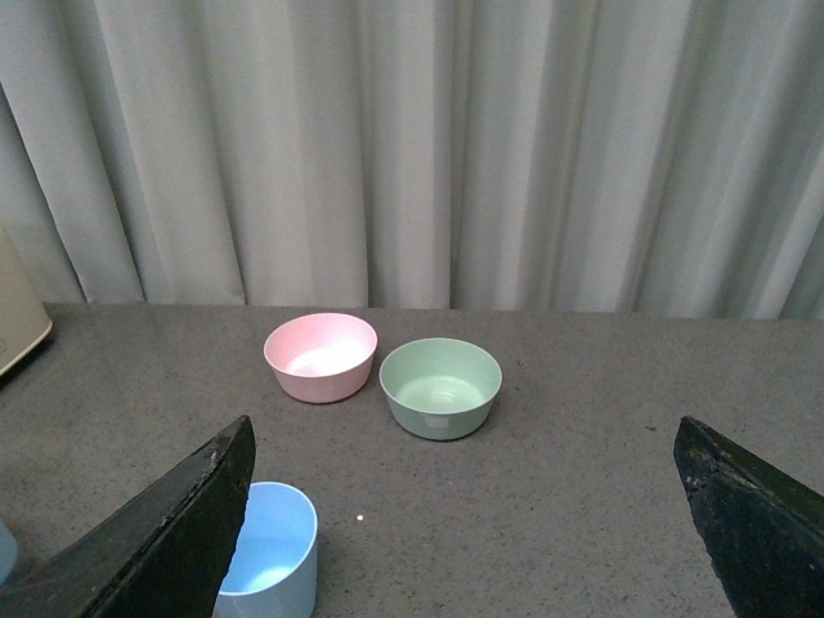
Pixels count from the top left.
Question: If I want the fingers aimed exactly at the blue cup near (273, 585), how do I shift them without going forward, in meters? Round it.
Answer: left: 0.09 m, then down: 0.21 m

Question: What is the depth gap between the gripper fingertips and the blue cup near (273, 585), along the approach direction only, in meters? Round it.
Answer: 0.10 m

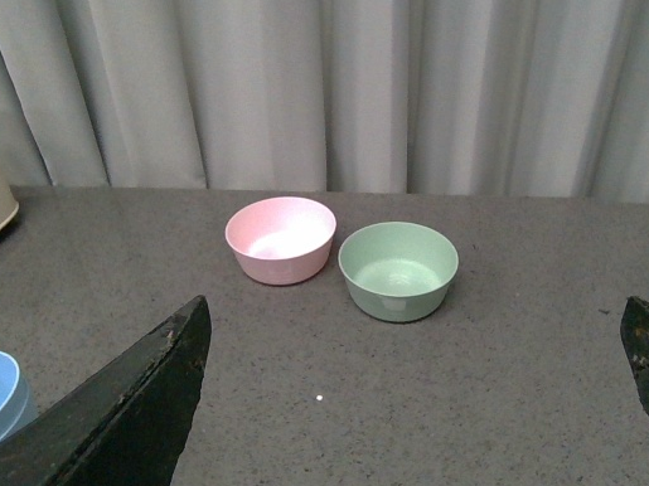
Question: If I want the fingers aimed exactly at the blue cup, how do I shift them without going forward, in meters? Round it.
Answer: left: 0.23 m, then down: 0.20 m

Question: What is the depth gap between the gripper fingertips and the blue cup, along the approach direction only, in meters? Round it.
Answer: 0.12 m

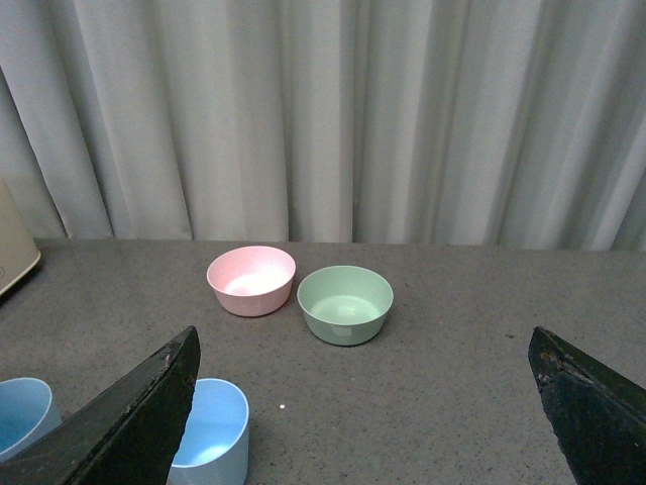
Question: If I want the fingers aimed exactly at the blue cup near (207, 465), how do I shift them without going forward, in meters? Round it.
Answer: left: 0.09 m, then down: 0.21 m

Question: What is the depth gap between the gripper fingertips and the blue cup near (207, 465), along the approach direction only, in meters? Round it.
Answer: 0.09 m

